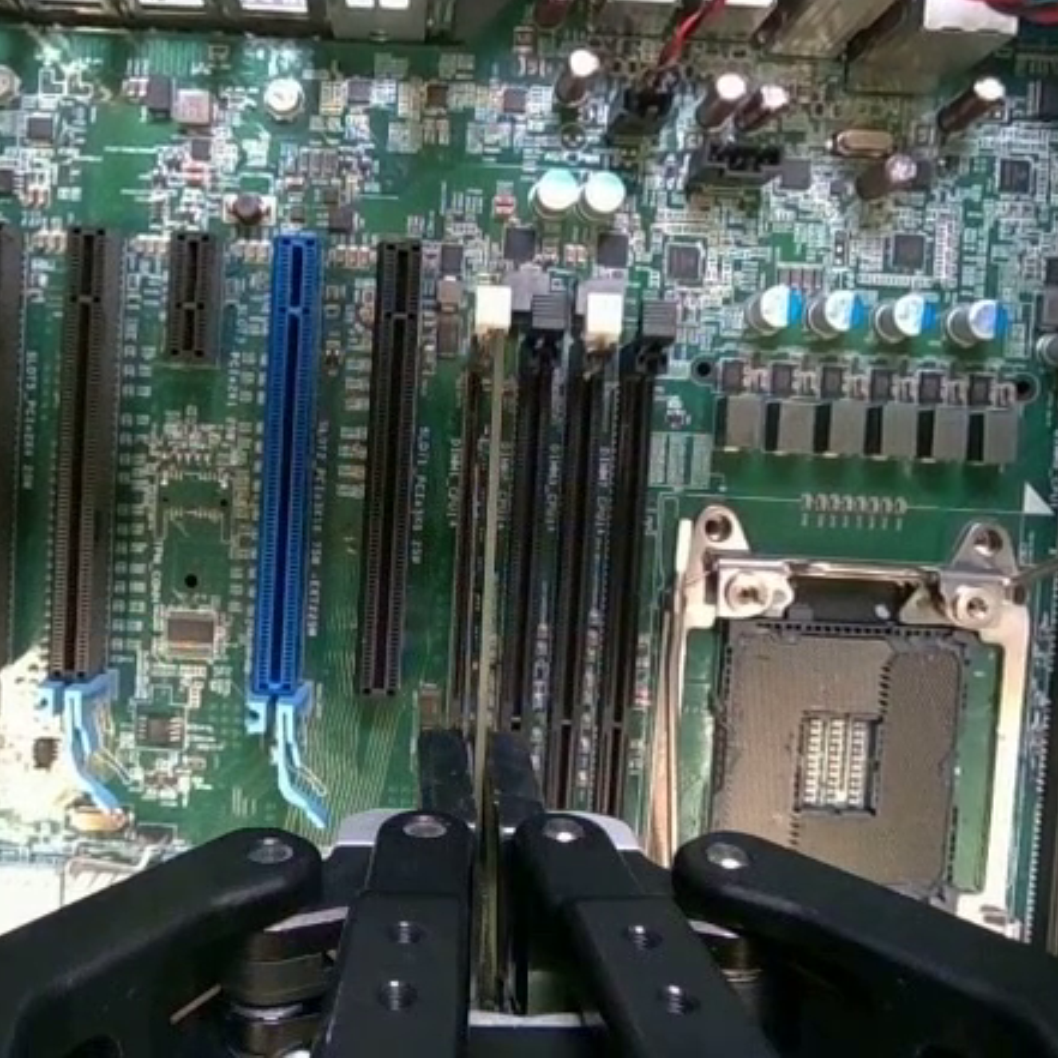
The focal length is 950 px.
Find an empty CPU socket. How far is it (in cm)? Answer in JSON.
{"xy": [840, 735], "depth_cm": 19.3}
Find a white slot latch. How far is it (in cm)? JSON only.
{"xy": [497, 310], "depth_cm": 17.3}
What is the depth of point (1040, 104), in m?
0.189
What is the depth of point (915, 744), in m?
0.193
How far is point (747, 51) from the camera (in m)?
0.189
